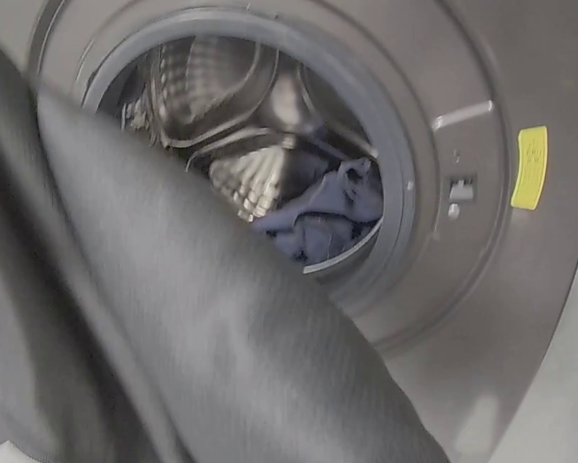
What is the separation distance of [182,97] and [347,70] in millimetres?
434

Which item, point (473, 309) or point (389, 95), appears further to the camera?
point (473, 309)

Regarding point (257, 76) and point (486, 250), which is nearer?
point (486, 250)

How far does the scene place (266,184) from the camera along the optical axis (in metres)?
0.69

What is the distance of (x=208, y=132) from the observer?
24.96 inches

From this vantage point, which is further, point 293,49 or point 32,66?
point 32,66

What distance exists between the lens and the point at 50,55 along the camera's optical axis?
0.29 metres

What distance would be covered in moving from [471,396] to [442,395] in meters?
0.03

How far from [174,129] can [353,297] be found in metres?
0.47

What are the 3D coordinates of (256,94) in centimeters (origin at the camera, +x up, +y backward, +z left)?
(21.0, -56.8, 4.1)

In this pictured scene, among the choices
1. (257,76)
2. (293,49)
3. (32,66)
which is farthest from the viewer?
(257,76)

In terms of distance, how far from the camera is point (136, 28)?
0.26 m

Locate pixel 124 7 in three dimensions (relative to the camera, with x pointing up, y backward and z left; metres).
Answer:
(0.183, -0.255, 0.115)

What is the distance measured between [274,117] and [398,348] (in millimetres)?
388

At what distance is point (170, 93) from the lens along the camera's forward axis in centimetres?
60.7

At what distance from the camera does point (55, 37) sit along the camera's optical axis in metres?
0.28

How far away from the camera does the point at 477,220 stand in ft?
0.93

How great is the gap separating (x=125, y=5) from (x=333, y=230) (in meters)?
0.32

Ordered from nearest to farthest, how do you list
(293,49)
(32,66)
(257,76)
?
(293,49), (32,66), (257,76)

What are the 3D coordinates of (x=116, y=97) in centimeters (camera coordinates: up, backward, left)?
(13.4, -32.5, 15.6)

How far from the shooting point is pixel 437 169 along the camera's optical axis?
275mm

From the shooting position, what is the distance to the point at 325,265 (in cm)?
44.5

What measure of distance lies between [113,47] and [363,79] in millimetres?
195
